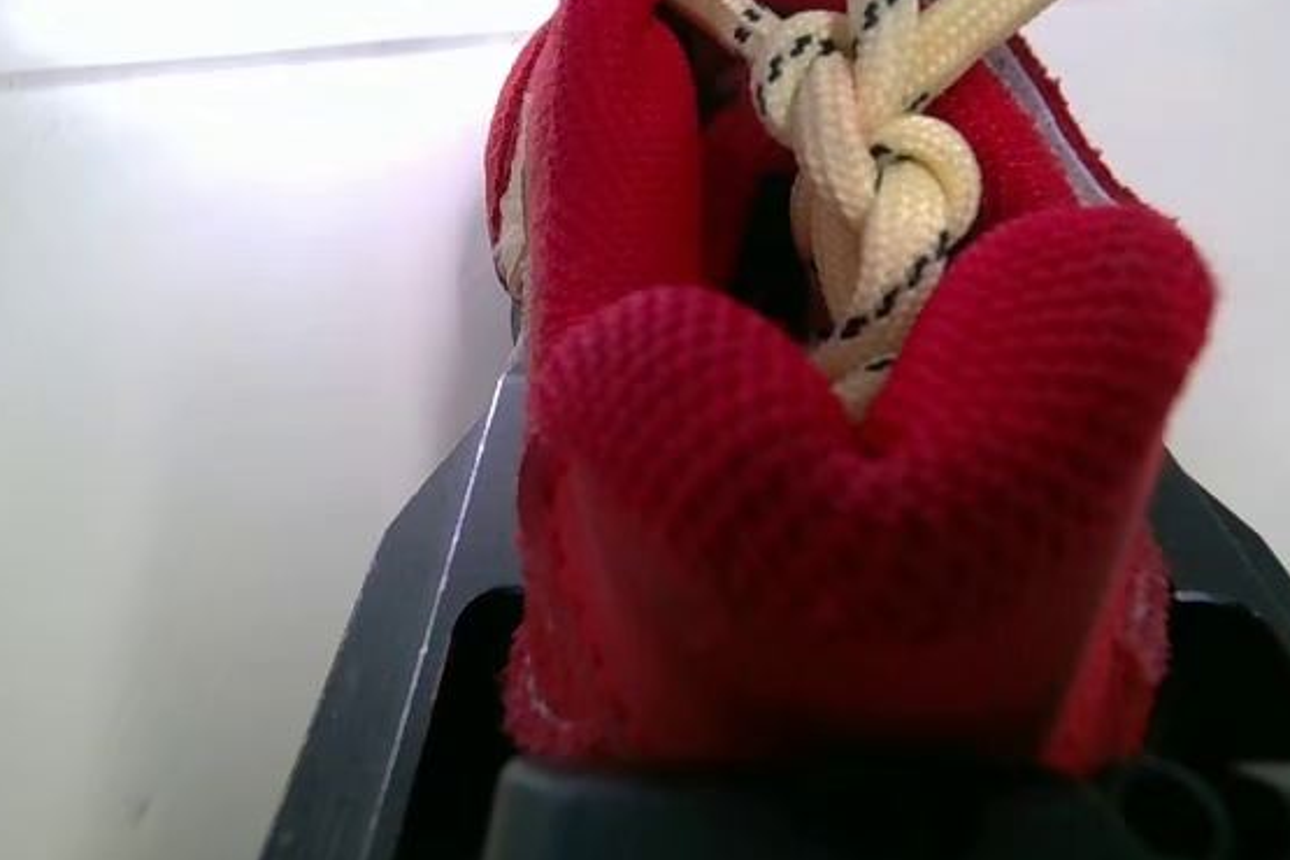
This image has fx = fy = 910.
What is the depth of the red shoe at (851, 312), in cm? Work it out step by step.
True size: about 4.3 cm
Edge pixels: (525, 305), (1208, 320)
Apparent size = sqrt((1208 - 525)^2 + (320 - 305)^2) = 683 px
Depth = focal length * true size / apparent size = 910 * 4.3 / 683 = 5.7 cm
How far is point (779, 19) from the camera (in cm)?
7.1
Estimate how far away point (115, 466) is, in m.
0.113
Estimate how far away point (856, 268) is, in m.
0.063
